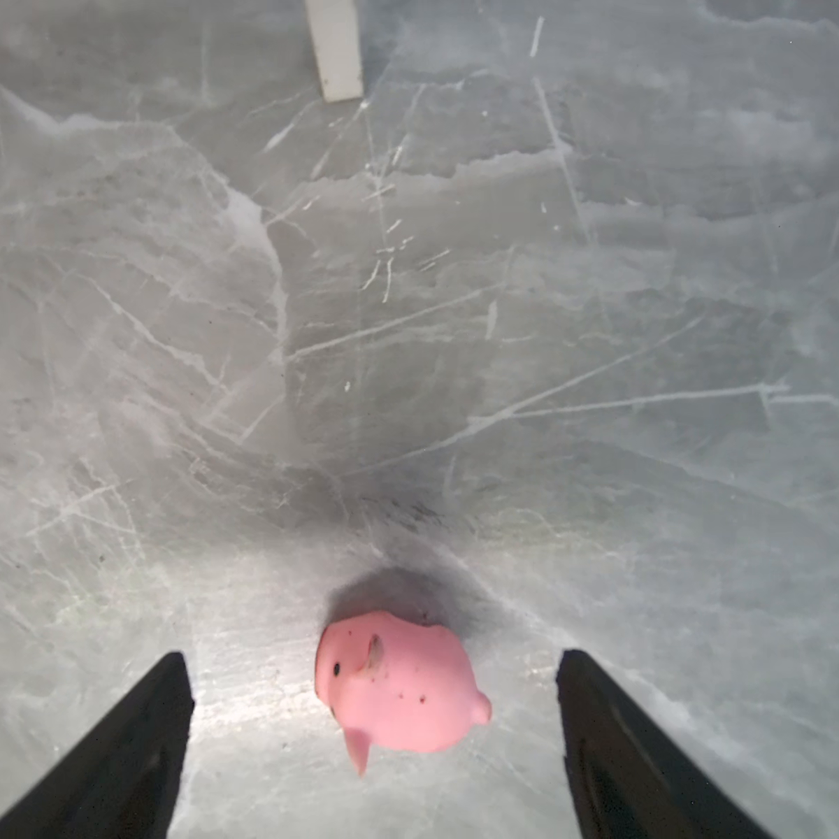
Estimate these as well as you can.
Query: The pink pig: how wide?
Result: 1.5 inches
Query: Camera distance of the pink pig?
Result: 4.9 inches
